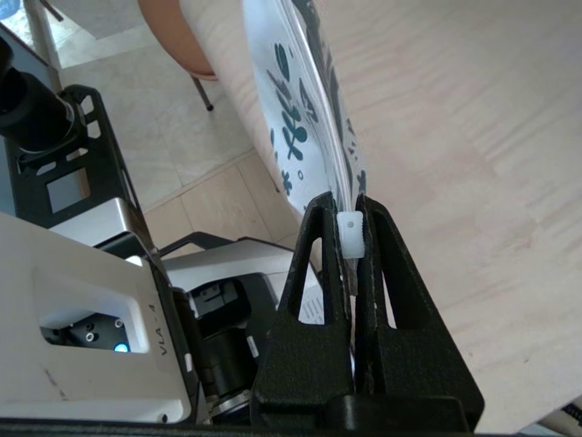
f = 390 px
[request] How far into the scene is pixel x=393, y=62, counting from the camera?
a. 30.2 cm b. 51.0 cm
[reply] a
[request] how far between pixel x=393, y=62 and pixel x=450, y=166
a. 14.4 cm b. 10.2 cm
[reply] b
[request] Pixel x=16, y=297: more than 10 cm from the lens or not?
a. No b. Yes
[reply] b
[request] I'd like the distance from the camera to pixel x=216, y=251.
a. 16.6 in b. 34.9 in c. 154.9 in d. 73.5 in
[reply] b
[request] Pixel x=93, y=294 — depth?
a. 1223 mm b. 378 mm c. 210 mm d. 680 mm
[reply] b
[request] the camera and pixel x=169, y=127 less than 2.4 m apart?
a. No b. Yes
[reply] b
